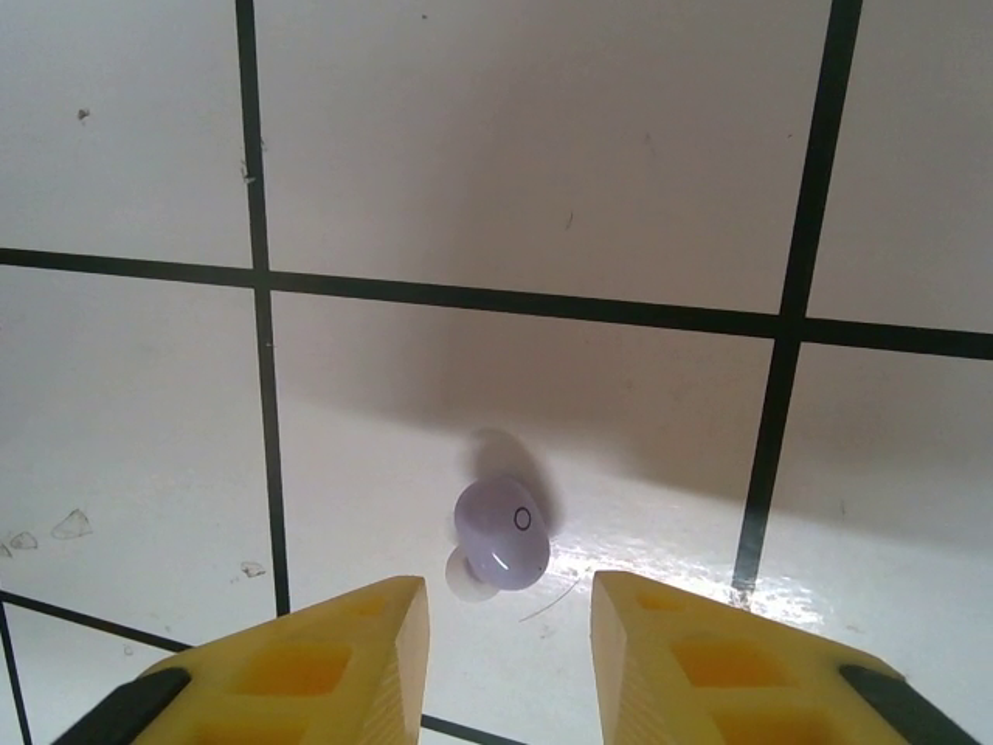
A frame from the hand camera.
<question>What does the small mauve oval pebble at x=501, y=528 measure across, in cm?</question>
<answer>1.6 centimetres</answer>
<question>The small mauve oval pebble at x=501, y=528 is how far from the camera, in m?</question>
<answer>0.111 metres</answer>
